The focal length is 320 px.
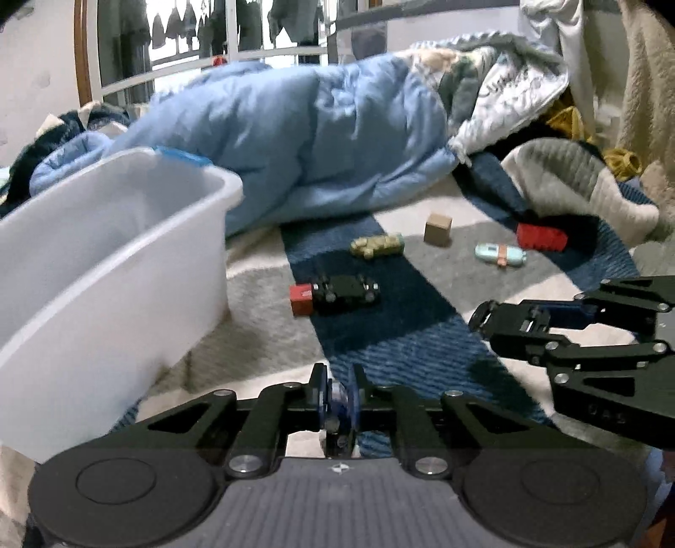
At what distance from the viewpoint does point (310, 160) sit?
0.379 metres

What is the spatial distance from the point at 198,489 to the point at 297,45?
303.8cm

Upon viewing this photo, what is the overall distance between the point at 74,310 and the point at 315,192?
0.328 m

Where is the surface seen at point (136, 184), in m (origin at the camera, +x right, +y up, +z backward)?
(-0.210, 0.122, -0.265)

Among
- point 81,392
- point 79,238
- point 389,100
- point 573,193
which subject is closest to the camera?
point 81,392

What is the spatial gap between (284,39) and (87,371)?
117.56 inches

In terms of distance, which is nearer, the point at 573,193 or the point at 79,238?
the point at 79,238

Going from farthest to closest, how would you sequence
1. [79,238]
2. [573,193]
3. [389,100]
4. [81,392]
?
1. [389,100]
2. [573,193]
3. [79,238]
4. [81,392]

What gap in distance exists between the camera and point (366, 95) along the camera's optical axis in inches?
14.76

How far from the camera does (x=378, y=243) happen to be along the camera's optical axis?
0.352 m

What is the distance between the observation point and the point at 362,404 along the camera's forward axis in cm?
10.0

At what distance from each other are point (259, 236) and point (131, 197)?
16.9 centimetres

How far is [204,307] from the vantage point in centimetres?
24.9

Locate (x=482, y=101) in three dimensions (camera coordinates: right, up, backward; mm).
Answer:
(251, 344, -423)

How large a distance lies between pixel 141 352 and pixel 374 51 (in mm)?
1288

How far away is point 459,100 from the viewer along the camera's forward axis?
1.402 feet

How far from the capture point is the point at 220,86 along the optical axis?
0.296 metres

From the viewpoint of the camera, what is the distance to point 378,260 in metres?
0.357

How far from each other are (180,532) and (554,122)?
657 mm

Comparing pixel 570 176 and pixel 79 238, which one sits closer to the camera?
pixel 79 238

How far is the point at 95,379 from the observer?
0.160 metres

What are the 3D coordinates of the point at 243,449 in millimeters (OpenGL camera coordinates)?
(-22, -34, -65)

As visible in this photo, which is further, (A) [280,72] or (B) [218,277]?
(A) [280,72]
